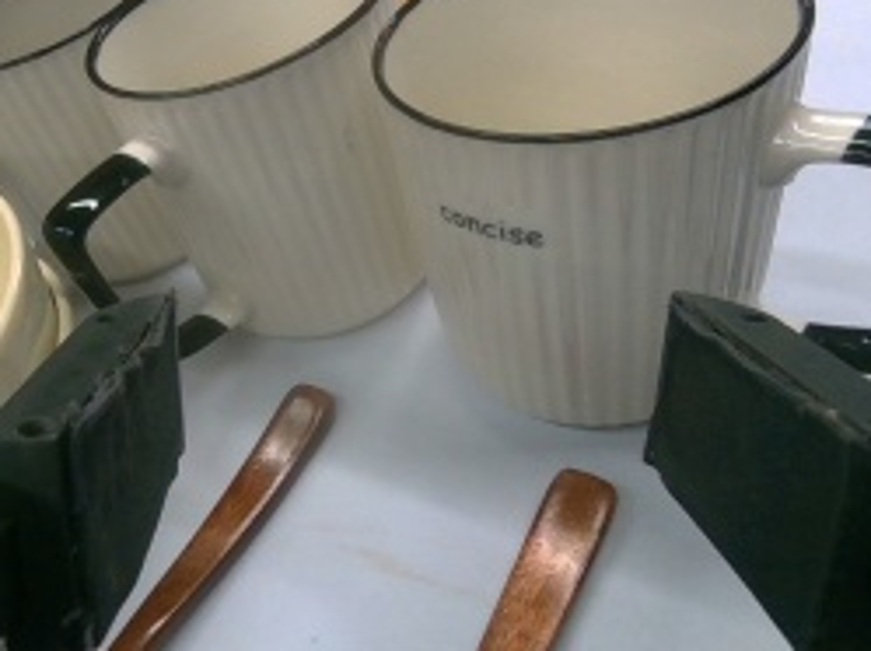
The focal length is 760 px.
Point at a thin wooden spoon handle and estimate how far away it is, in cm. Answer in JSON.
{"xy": [568, 530], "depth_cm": 17.6}
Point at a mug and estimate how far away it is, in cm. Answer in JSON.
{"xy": [589, 68], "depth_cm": 20.7}
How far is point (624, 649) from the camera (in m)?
0.16
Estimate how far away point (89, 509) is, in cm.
7.1
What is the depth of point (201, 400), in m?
0.24
